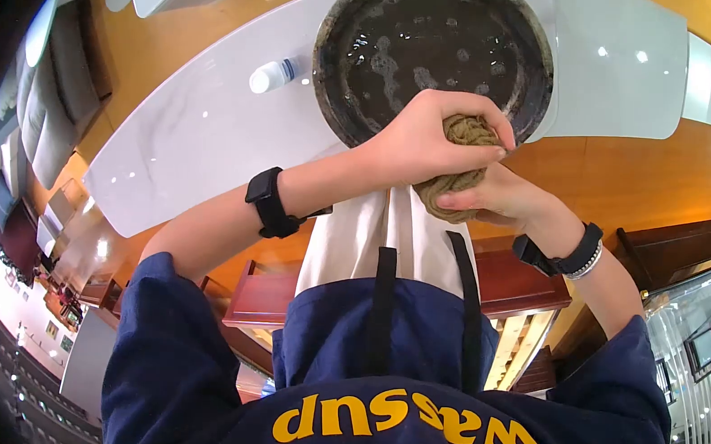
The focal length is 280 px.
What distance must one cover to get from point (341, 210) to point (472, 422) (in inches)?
19.63

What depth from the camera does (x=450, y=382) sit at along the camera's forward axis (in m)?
0.319

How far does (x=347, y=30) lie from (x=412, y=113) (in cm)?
30.2

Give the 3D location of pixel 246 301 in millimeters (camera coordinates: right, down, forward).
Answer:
(-653, 451, 1498)

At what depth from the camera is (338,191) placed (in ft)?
0.672

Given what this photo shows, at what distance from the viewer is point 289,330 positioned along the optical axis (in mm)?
413

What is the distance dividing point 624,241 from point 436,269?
1561mm

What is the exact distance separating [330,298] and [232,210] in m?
0.250

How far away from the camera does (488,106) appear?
0.584ft

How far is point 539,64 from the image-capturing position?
12.35 inches

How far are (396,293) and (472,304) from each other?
0.414ft

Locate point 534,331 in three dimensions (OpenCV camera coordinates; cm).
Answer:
(93.0, 57.5, 115.4)

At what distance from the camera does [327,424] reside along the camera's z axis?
144mm

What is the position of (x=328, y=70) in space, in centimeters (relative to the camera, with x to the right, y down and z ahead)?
(-5.1, -24.8, 40.6)

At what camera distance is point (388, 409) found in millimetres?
151

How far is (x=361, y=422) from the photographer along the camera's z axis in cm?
14.6

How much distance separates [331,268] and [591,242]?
412 mm

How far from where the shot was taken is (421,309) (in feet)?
1.294
